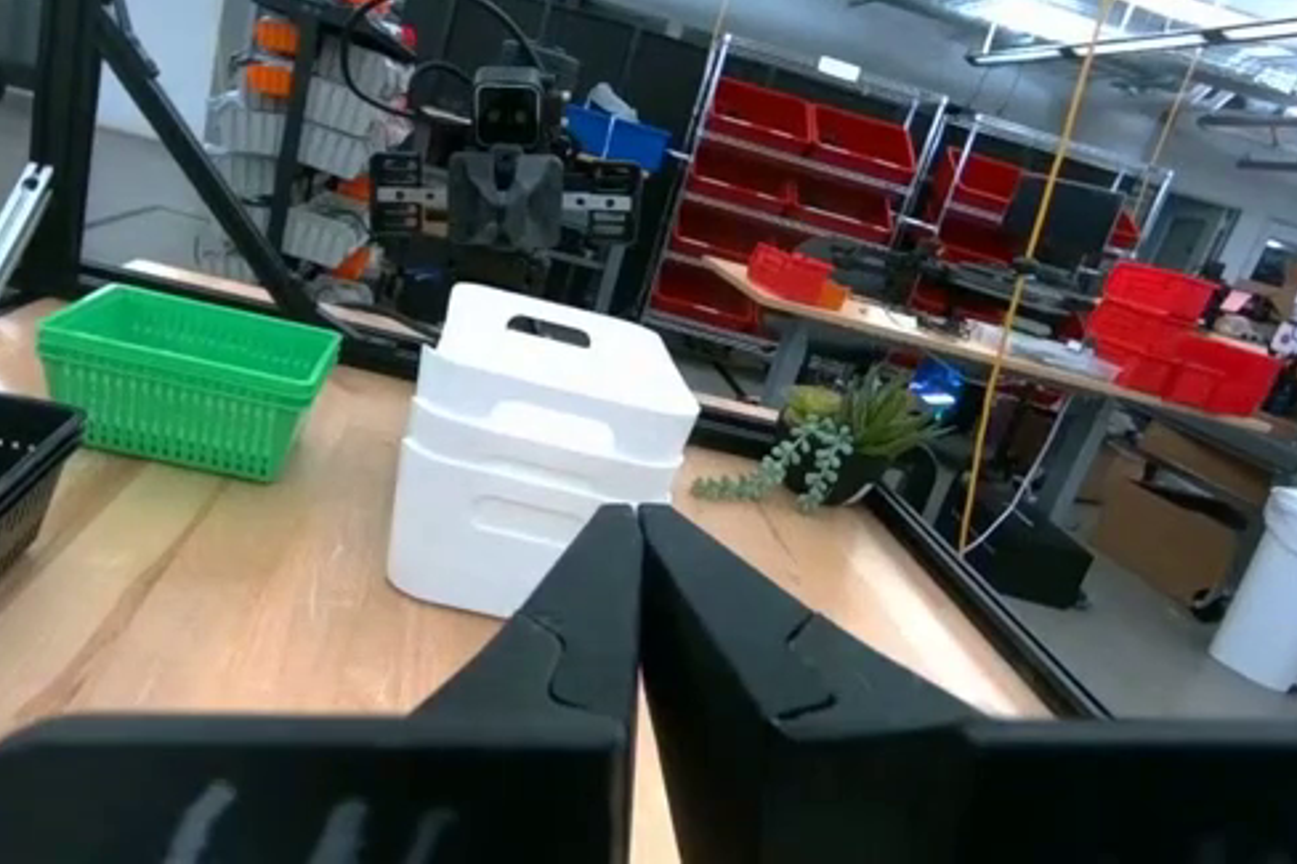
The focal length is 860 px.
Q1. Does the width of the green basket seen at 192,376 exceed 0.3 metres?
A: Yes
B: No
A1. B: No

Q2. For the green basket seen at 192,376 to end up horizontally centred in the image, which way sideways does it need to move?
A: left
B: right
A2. B: right

